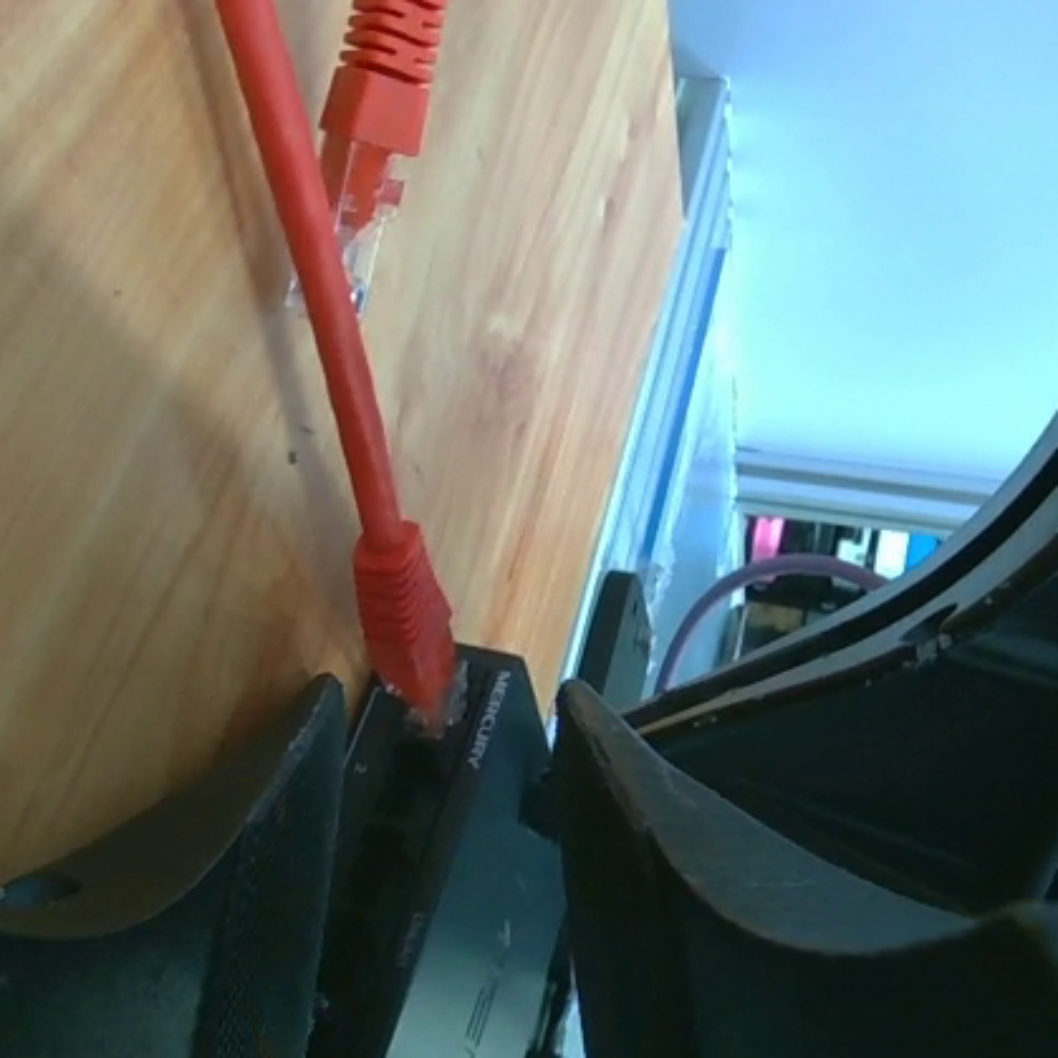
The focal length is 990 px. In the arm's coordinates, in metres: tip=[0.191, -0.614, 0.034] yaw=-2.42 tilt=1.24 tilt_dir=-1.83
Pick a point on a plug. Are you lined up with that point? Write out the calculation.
Plug: at (410, 612)
Spot straight below the gripper: (413, 692)
Offset right in the picture ~ -0.004 m
Offset up in the picture ~ 0.015 m
Picture right, in the arm's axes = (cos(yaw), sin(yaw)) = (cos(-2.42), sin(-2.42)) = (-0.751, -0.661)
Picture up, in the arm's axes = (-sin(yaw), cos(yaw)) = (0.661, -0.751)
Move = offset right * picture right + offset up * picture up = -0.004 * (-0.751, -0.661) + 0.015 * (0.661, -0.751) = (0.013, -0.009) m
New position = tip + move = (0.191, -0.614) + (0.013, -0.009) = (0.204, -0.623) m
Distance to move = sqrt(0.013**2 + (-0.009)**2) = 0.016 m
Lined up (within 0.02 m)? 0.016 < 0.02, so yes
